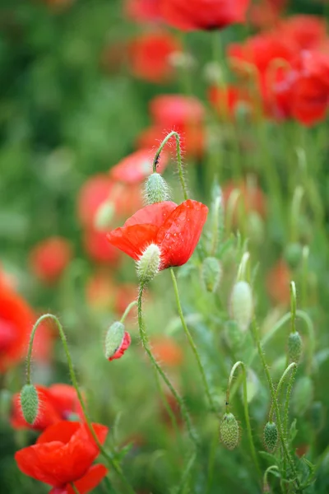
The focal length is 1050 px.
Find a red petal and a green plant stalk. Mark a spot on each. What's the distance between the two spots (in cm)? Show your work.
Red petal: pixel (181, 233), depth ≈ 46.5 cm
Green plant stalk: pixel (275, 403), depth ≈ 47.7 cm
Gap in the image plane ≈ 8.8 cm
Depth gap = 47.7 − 46.5 = 1.2 cm
Distance = √(gap in the image plane² + depth gap²) = √(8.8² + 1.2²) = 8.9 cm
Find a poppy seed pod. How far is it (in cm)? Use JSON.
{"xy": [242, 305], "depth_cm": 49.2}
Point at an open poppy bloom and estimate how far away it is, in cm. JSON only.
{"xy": [163, 231], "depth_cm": 46.8}
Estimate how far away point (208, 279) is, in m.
0.514
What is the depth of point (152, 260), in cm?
45.7
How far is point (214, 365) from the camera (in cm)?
61.5
